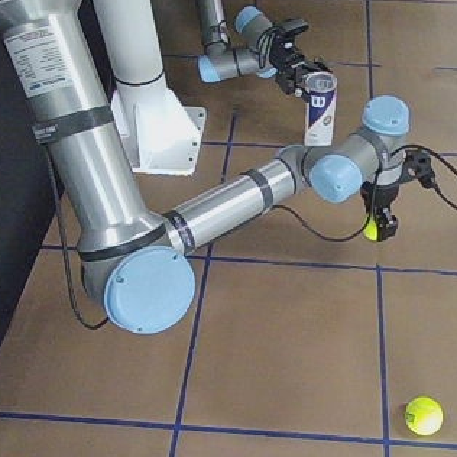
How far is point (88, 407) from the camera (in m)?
1.047
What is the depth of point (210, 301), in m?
1.186
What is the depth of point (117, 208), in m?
0.650
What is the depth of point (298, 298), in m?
1.193
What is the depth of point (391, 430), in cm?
102.1
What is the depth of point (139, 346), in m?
1.122
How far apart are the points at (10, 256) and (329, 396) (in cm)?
85.5
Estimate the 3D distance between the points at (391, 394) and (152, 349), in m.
0.498
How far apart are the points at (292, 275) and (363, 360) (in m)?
0.258
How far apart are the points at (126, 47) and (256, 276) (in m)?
0.589
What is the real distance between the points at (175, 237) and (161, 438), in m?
0.409
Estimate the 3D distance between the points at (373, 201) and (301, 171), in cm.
17.6
